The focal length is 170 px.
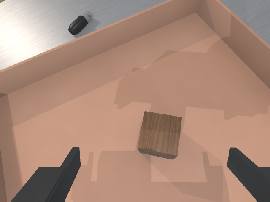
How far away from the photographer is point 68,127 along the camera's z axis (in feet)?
0.651

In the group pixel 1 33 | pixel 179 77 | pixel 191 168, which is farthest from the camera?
pixel 1 33

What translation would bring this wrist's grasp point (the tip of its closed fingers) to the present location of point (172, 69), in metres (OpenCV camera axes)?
(0.034, -0.080, 0.094)

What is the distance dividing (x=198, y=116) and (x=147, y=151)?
7.3cm

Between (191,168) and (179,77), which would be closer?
(191,168)

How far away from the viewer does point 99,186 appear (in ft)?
0.560

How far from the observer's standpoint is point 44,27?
275 millimetres

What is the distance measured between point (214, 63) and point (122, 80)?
11.8 centimetres

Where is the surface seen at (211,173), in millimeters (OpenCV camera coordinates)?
(74, 70, 166)

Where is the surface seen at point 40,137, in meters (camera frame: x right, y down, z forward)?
(-0.109, 0.041, 0.197)

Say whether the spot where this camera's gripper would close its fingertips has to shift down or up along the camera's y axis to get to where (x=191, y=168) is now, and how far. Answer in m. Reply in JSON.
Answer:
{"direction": "down", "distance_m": 0.027}

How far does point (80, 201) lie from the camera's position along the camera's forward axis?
0.167 meters

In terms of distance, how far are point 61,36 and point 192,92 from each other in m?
0.211

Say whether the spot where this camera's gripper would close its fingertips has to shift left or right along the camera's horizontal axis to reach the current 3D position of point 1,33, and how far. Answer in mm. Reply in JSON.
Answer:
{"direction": "left", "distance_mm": 231}

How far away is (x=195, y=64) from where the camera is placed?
219 millimetres

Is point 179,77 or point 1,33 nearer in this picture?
point 179,77

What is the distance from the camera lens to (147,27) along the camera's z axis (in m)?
0.237

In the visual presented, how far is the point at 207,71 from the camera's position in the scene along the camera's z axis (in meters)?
0.212

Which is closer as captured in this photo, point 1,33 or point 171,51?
point 171,51

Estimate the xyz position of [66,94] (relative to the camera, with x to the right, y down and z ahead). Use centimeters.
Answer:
(-8.7, -0.8, 21.7)

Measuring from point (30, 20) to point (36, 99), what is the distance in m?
0.158

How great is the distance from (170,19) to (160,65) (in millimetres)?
75

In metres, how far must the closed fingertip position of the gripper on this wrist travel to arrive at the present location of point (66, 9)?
0.284

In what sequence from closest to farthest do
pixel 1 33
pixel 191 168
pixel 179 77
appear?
pixel 191 168
pixel 179 77
pixel 1 33

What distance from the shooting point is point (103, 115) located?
201 millimetres

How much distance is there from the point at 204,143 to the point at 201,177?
0.108ft

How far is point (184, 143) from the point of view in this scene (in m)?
0.180
